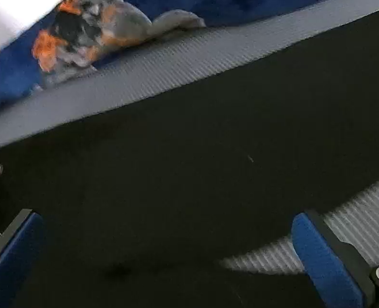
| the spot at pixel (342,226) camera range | 21.2 centimetres. |
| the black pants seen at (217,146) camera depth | 29.3 centimetres. |
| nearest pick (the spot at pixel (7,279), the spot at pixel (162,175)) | The spot at pixel (7,279). |
